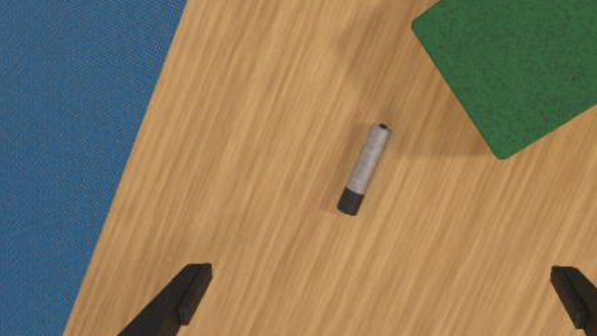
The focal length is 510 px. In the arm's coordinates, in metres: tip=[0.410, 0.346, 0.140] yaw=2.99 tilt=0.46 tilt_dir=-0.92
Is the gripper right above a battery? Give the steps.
Battery: at (364, 168)
Where the gripper would land: (459, 204)
Gap right in the picture ≈ -0.043 m
Gap up in the picture ≈ 0.015 m
Picture right, in the arm's axes = (cos(yaw), sin(yaw)) = (cos(2.99), sin(2.99)) = (-0.989, 0.151)
Picture up, in the arm's axes = (-sin(yaw), cos(yaw)) = (-0.151, -0.989)
Move = gap right * picture right + gap up * picture up = -0.043 * (-0.989, 0.151) + 0.015 * (-0.151, -0.989) = (0.040, -0.021) m
New position = tip + move = (0.410, 0.346) + (0.040, -0.021) = (0.450, 0.325) m
Length of the move = sqrt(0.040^2 + (-0.021)^2) = 0.045 m
Lined up (within 0.02 m)? 0.045 >= 0.02, so no
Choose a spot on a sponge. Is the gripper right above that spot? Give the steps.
Sponge: at (581, 10)
Where the gripper would land: (459, 204)
Gap right in the picture ≈ 0.050 m
Gap up in the picture ≈ 0.077 m
Picture right, in the arm's axes = (cos(yaw), sin(yaw)) = (cos(2.99), sin(2.99)) = (-0.989, 0.151)
Picture up, in the arm's axes = (-sin(yaw), cos(yaw)) = (-0.151, -0.989)
Move = gap right * picture right + gap up * picture up = 0.050 * (-0.989, 0.151) + 0.077 * (-0.151, -0.989) = (-0.061, -0.069) m
New position = tip + move = (0.410, 0.346) + (-0.061, -0.069) = (0.349, 0.277) m
Length of the move = sqrt((-0.061)^2 + (-0.069)^2) = 0.092 m
Lined up (within 0.02 m)? 0.092 >= 0.02, so no
